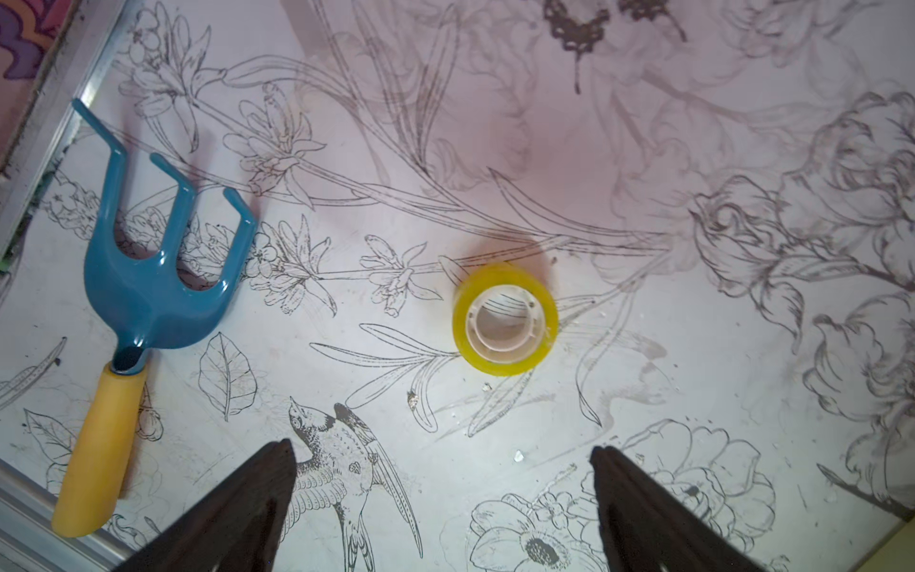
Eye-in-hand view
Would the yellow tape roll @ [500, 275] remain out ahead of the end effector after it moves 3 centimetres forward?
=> yes
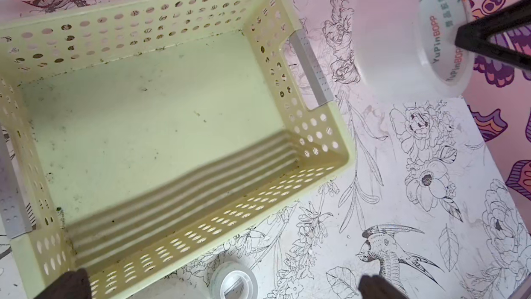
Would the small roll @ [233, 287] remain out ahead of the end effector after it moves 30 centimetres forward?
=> no
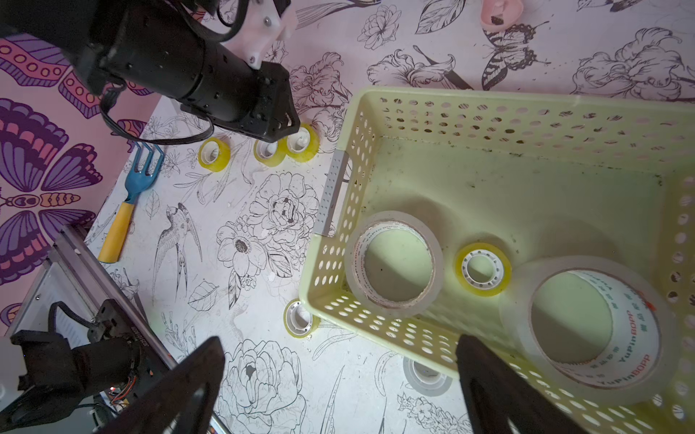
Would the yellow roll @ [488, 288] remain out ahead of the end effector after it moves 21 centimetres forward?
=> no
